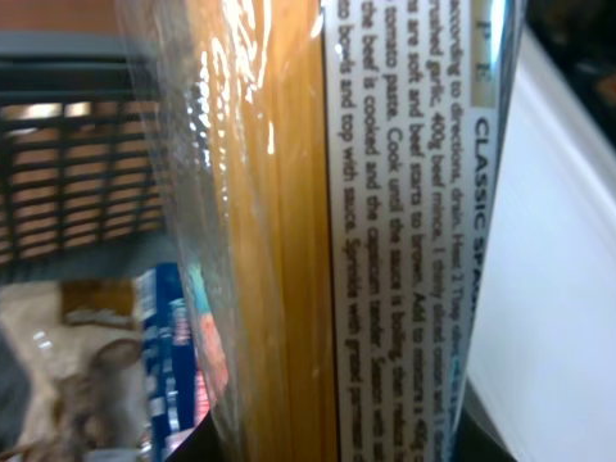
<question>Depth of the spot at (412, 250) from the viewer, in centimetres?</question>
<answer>5.5 centimetres</answer>
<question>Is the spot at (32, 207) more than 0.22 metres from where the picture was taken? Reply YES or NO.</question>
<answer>YES</answer>
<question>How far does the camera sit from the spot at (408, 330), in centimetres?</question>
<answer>5.7 centimetres</answer>
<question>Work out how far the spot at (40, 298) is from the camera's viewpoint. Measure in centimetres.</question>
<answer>39.5 centimetres</answer>
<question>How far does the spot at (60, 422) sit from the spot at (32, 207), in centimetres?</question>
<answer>18.3 centimetres</answer>
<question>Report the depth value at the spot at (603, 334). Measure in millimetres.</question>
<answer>361 millimetres</answer>
